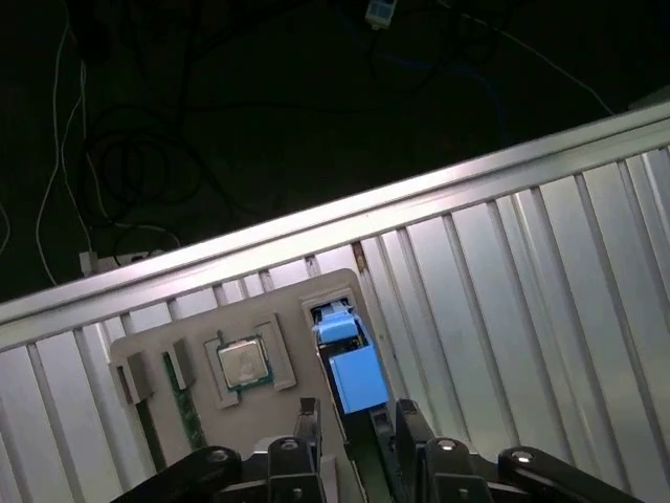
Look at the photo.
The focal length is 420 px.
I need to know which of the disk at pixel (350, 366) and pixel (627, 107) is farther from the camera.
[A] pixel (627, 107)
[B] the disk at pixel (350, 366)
A
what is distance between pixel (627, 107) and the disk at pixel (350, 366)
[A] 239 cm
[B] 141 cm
B
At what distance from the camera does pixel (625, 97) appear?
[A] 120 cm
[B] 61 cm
A
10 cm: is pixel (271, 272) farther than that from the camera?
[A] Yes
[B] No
A
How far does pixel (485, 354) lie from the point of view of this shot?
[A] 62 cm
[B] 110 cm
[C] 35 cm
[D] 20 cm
C
